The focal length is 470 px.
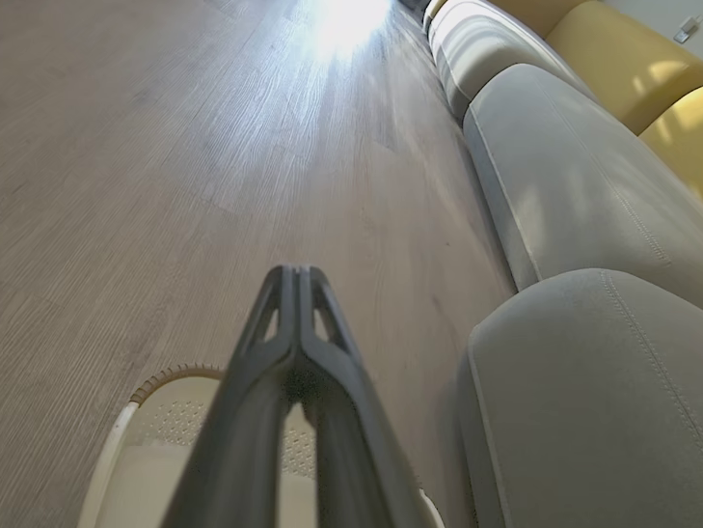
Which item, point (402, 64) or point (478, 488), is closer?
point (478, 488)

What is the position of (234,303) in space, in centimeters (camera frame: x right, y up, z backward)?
(-17.1, -5.7, -68.5)

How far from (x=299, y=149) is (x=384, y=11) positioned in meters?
1.997

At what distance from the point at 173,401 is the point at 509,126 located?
1.272m

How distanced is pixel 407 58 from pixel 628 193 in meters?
1.468

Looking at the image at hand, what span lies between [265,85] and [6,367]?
95.9 centimetres

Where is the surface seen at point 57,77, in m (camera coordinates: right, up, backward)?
(-0.538, 0.340, -0.792)

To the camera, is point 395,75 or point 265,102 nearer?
point 265,102

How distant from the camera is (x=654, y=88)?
1745 millimetres

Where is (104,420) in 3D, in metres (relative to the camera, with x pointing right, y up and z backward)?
(-0.258, -0.164, -0.486)

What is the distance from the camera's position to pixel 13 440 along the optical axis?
42.8 cm

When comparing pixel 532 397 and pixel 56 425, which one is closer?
pixel 56 425

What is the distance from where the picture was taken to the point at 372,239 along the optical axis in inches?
39.51

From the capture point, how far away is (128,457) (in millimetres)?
427

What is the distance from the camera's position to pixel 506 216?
1252 mm

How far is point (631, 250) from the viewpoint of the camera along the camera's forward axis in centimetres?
90.0

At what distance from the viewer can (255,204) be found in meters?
0.865

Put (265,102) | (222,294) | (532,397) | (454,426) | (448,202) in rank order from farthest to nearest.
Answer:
1. (448,202)
2. (265,102)
3. (454,426)
4. (222,294)
5. (532,397)

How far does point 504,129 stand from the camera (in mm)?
1410

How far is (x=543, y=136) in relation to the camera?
124.7cm

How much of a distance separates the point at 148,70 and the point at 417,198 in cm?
71.6

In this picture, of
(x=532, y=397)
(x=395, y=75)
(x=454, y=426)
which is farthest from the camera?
(x=395, y=75)

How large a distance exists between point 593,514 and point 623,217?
63.6 centimetres
